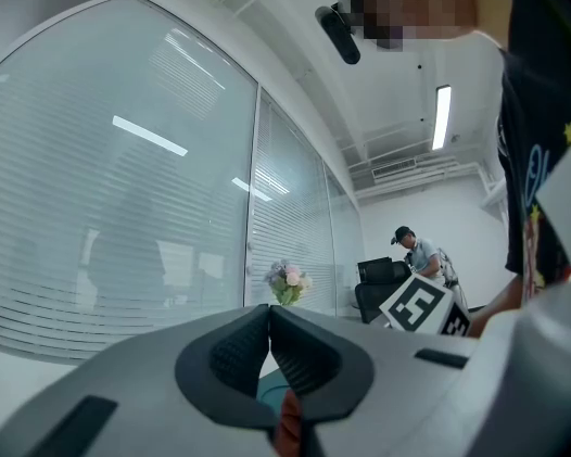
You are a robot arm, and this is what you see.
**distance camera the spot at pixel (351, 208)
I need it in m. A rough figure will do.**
2.7 meters

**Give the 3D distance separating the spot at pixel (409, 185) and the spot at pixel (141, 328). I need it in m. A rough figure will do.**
4.0 meters

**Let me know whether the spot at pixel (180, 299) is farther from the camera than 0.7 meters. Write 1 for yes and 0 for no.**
0

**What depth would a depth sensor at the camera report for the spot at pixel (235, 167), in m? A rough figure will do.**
0.6 meters

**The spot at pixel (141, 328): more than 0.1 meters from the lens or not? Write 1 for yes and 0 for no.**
1

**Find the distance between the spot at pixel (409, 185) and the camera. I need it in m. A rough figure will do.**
2.8 meters

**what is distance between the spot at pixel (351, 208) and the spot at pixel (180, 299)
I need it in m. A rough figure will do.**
2.8 meters

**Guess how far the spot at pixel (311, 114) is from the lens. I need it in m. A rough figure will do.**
1.9 meters

